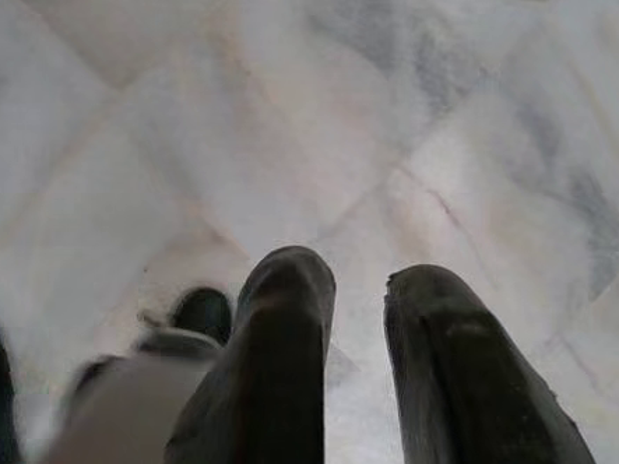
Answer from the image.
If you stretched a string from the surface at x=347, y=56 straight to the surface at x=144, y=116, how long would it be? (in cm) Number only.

24.5

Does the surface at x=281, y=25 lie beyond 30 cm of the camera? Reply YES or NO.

YES.

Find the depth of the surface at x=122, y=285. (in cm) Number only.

63.9

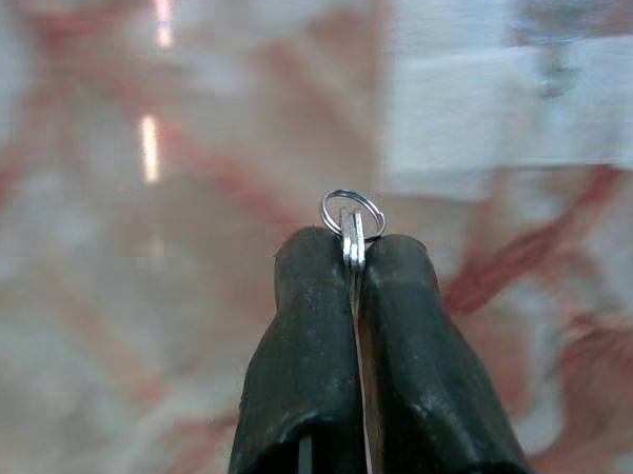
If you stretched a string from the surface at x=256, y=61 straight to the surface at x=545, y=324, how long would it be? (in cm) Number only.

13.2

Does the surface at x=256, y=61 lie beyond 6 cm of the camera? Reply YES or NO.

YES.

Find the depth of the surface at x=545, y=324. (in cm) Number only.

14.7

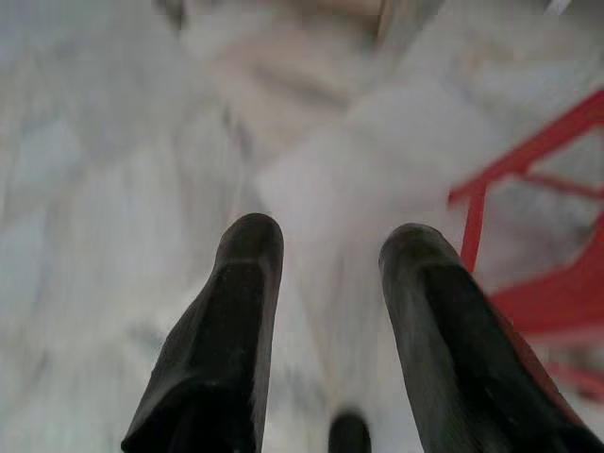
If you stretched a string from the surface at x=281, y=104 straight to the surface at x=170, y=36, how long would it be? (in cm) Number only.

34.1

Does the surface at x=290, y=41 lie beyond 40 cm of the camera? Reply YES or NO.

YES.

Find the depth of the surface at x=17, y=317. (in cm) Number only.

75.2

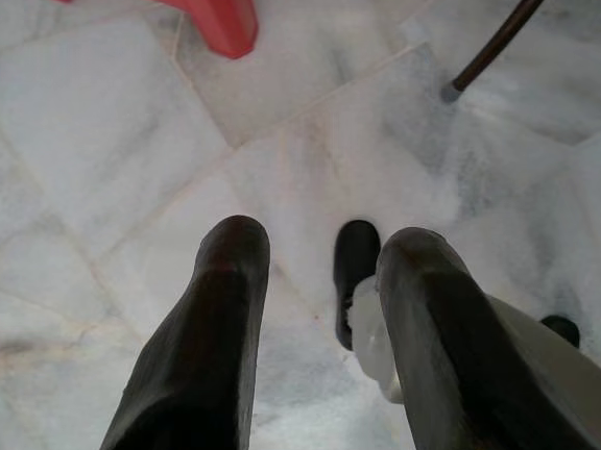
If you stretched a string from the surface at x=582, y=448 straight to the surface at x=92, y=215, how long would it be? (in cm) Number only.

70.9

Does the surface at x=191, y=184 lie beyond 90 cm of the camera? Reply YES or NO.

NO.

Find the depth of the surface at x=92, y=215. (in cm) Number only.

66.9

